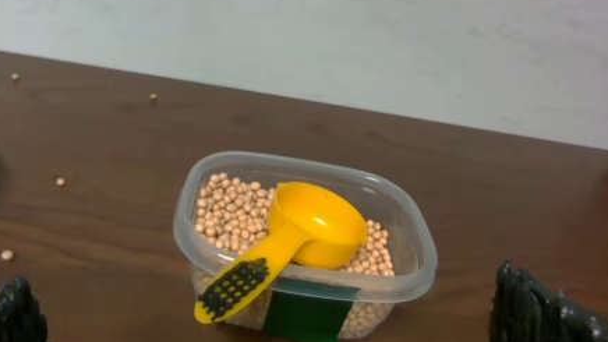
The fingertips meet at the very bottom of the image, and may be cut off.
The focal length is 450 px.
How much reach is still needed along the approach axis to get level with the container located at x=382, y=203? A rough figure will do.
Answer: 214 mm from the fingertips.
left or right of the jaws: the yellow scoop located at x=318, y=225
Answer: Right for the yellow scoop located at x=318, y=225.
Is the container located at x=382, y=203 left or right of the gripper, and by how much? A rough figure will do.
Answer: Roughly 90 mm to the right for the container located at x=382, y=203.
From the tips of the fingers, how far forward along the approach axis is the yellow scoop located at x=318, y=225? A rough figure will do.
Answer: About 174 mm along the axis.
